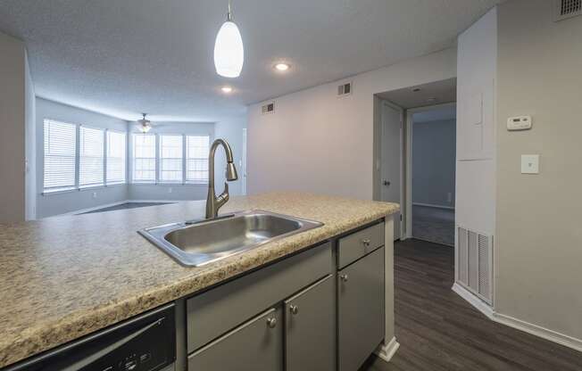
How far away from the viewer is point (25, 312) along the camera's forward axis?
0.47m

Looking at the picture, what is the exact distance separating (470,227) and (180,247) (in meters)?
2.44

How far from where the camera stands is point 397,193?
4.08 metres

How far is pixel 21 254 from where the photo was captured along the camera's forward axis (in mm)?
785

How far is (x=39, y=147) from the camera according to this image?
5195 millimetres

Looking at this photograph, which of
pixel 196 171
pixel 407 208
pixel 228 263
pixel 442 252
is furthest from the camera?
pixel 196 171

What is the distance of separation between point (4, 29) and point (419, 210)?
790cm

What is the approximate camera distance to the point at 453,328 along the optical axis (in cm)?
191

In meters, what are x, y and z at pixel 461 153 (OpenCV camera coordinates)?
(1.64, -0.30, 2.43)

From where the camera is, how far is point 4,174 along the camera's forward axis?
2682 millimetres

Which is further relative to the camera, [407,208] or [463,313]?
[407,208]

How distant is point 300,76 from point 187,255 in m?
3.50

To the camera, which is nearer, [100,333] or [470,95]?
[100,333]

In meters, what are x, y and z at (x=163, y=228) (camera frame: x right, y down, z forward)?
(-0.55, 0.19, 1.10)

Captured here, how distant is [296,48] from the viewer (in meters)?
2.89

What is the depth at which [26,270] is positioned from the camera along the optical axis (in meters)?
0.67

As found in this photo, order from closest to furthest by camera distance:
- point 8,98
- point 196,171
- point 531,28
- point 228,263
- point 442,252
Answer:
point 228,263 < point 531,28 < point 8,98 < point 442,252 < point 196,171

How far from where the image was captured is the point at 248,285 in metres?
0.81

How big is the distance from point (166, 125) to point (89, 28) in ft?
19.7

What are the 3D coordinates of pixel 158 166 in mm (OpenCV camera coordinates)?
(-4269, -618, 8172)

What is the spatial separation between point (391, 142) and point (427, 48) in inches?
53.7

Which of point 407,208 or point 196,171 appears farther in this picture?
point 196,171

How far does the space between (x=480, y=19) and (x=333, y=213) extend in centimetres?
231
